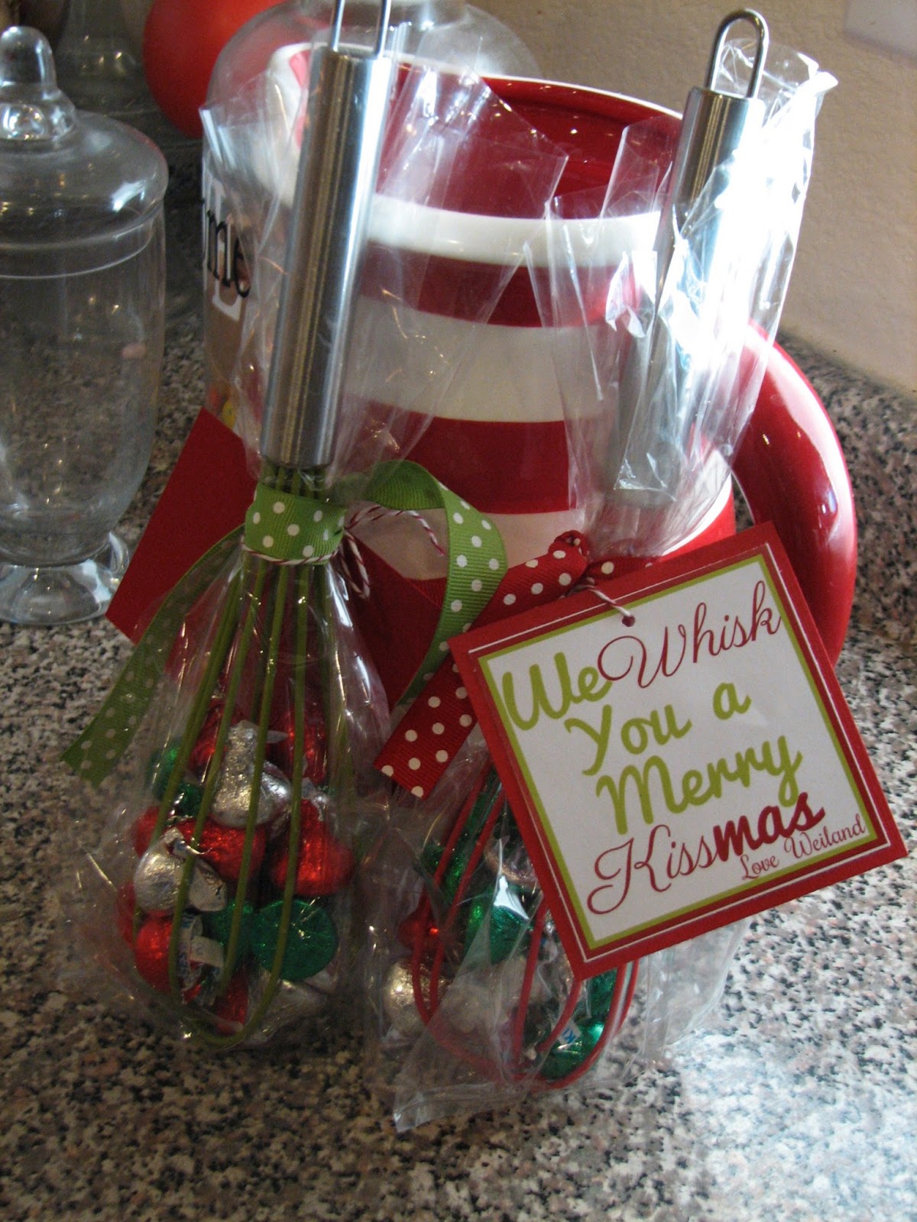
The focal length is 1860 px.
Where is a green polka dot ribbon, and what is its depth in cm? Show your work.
Location: (286, 547)
Edges: (66, 751), (470, 506)
Size in pixels = sqrt((470 - 66)^2 + (751 - 506)^2) = 472 px
Physical size: about 10.8 cm
Depth = focal length * physical size / size in pixels = 1860 * 10.8 / 472 = 42.6 cm
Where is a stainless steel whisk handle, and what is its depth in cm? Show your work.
Location: (709, 134)
Edges: (658, 299), (758, 14)
Size in pixels = sqrt((758 - 658)^2 + (299 - 14)^2) = 302 px
Physical size: about 6.3 cm
Depth = focal length * physical size / size in pixels = 1860 * 6.3 / 302 = 38.8 cm
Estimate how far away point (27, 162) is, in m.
0.55
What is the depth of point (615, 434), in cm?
41.3
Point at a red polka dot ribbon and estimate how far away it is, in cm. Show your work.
Location: (446, 690)
Edges: (395, 780), (568, 535)
Size in pixels = sqrt((568 - 395)^2 + (780 - 535)^2) = 300 px
Physical size: about 6.9 cm
Depth = focal length * physical size / size in pixels = 1860 * 6.9 / 300 = 42.8 cm
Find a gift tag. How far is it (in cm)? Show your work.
Location: (675, 749)
Edges: (562, 599), (785, 900)
Size in pixels = sqrt((785 - 562)^2 + (900 - 599)^2) = 375 px
Physical size: about 8.4 cm
Depth = focal length * physical size / size in pixels = 1860 * 8.4 / 375 = 41.7 cm
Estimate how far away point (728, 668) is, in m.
0.42
